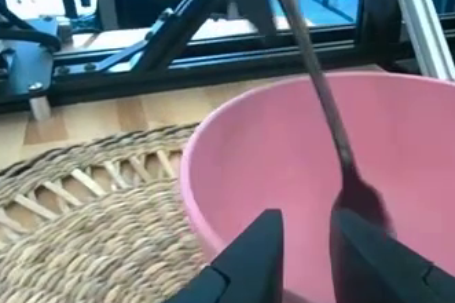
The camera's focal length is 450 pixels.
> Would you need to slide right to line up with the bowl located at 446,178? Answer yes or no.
Yes
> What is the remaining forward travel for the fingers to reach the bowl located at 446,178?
0.089 metres from the fingertips.
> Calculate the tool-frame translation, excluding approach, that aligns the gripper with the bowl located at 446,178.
It's 0.070 metres right and 0.023 metres down.
